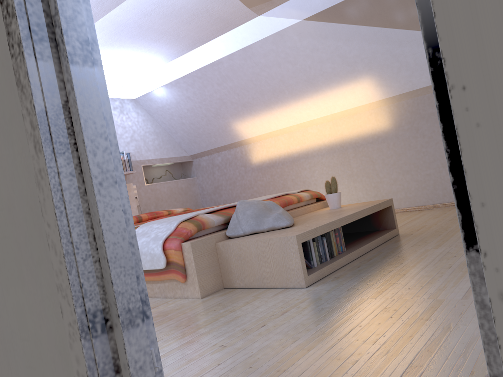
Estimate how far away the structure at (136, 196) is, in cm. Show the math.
Opposite edges: (134, 185), (137, 205)
True span ≈ 29.0 cm
Span in pixels = √((137 - 134)² + (205 - 185)²) = 20 px
Focal length ≈ 440 px
Depth = focal length × true span / span in pixels = 440 × 29.0 / 20 = 638.0 cm
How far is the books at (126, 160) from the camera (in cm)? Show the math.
Opposite edges: (124, 151), (128, 171)
True span ≈ 28.3 cm
Span in pixels = √((128 - 124)² + (171 - 151)²) = 20 px
Depth = focal length × true span / span in pixels = 440 × 28.3 / 20 = 622.6 cm
